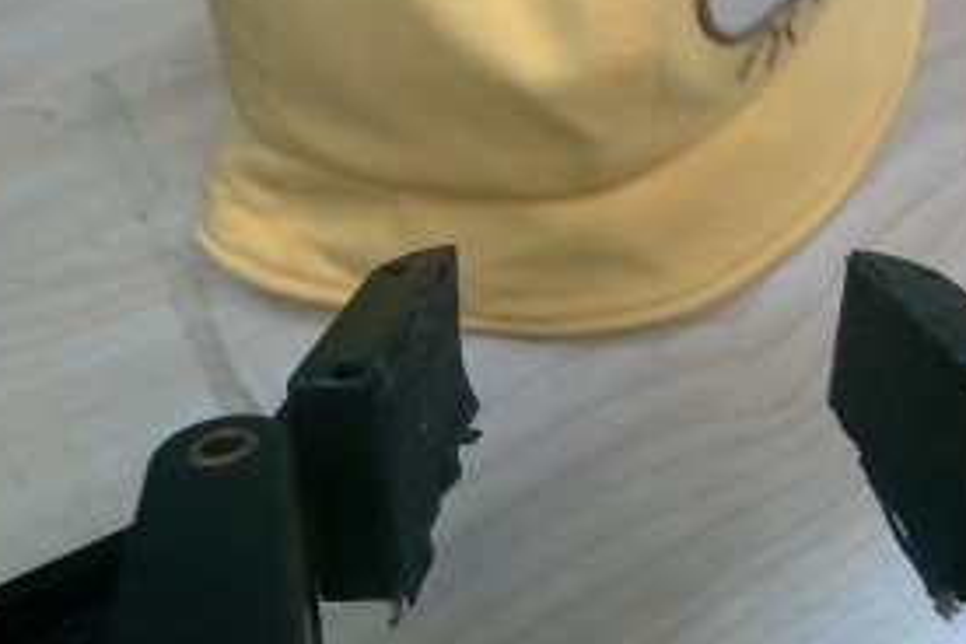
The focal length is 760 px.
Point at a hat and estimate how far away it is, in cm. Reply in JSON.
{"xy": [568, 61], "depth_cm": 13.7}
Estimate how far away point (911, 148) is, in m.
0.21
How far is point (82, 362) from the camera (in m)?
0.19
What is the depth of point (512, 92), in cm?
13.8
